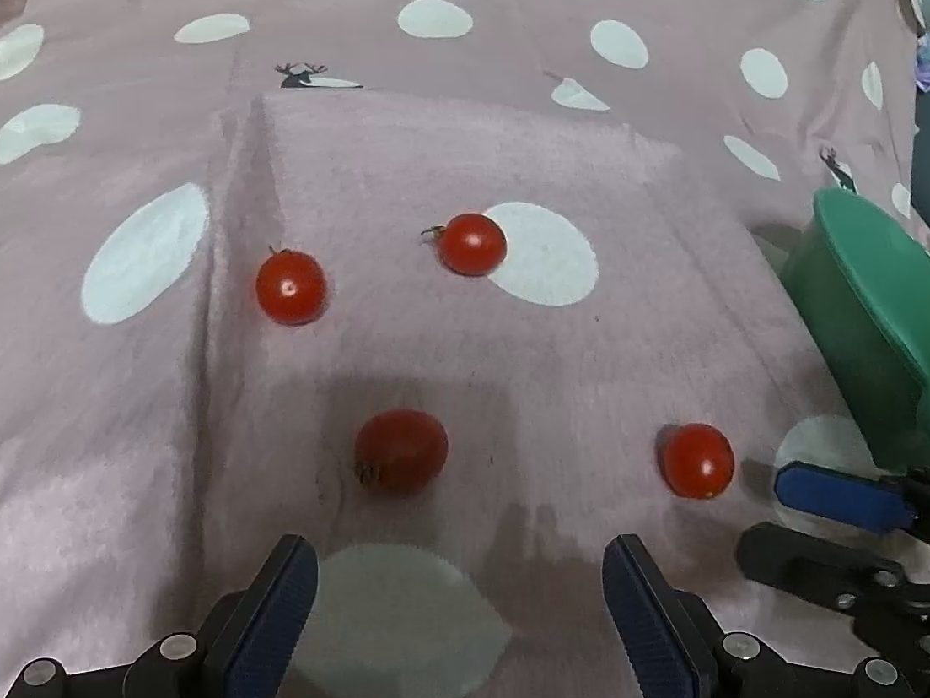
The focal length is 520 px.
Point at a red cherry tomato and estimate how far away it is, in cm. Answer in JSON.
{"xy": [400, 444], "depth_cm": 15.9}
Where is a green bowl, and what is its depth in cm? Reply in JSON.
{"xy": [882, 315], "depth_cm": 17.6}
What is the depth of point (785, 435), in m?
0.205
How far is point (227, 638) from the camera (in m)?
0.075
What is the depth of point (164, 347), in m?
0.149
